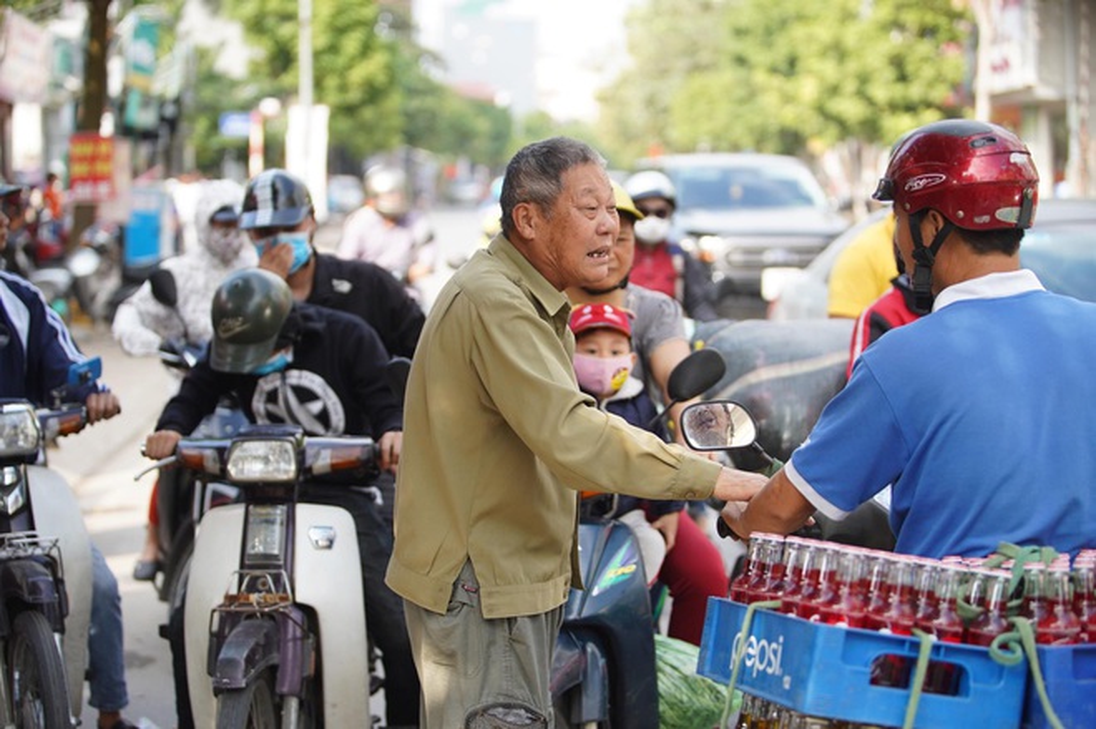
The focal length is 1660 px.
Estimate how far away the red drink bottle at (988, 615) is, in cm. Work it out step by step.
Endpoints: (1001, 571), (983, 646)
Actual size ≈ 12.4 cm
Apparent size = √((1001 − 983)² + (646 − 571)²) = 77 px
Depth = focal length × actual size ÷ apparent size = 1660 × 12.4 ÷ 77 = 267.3 cm
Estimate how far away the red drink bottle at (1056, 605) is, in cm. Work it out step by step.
Endpoints: (1057, 568), (1057, 644)
Actual size ≈ 12.4 cm
Apparent size = 644 − 568 = 76 px
Depth = focal length × actual size ÷ apparent size = 1660 × 12.4 ÷ 76 = 270.8 cm
